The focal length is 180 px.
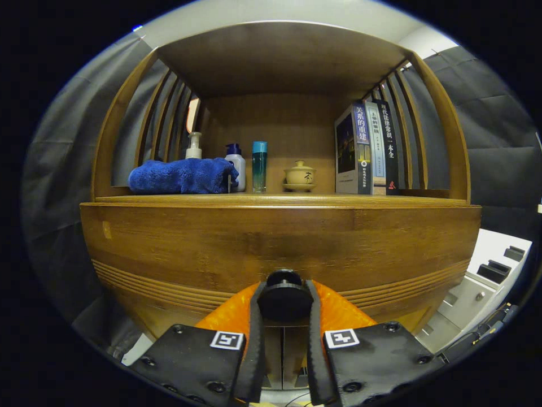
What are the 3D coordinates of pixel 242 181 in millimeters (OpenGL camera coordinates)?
(-76, 66, -486)

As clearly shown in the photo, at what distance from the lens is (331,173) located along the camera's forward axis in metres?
0.539

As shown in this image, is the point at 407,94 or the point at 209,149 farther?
the point at 209,149

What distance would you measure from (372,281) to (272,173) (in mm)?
448

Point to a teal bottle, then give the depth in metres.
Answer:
[259, 165], 0.471 metres

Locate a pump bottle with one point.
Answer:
(194, 146)

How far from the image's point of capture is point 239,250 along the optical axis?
16.8cm

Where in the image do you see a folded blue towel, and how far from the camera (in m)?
(180, 176), 0.252 m

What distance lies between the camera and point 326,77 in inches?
15.55

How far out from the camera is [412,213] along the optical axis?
0.155 m

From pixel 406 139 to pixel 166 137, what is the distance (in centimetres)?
56.1

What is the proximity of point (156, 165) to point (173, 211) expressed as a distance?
144 millimetres

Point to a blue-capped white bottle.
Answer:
[236, 165]

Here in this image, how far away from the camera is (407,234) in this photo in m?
0.156

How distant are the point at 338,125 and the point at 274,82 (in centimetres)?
25.1

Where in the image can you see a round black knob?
[284,297]

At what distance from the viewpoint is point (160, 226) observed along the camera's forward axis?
169mm

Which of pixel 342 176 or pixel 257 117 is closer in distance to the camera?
pixel 342 176

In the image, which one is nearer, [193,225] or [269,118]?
[193,225]

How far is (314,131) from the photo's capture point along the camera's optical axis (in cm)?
52.9

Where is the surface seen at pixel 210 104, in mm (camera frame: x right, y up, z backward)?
(-218, 393, -532)

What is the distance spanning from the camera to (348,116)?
396mm

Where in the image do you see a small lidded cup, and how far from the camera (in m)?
(299, 176), 0.456 m
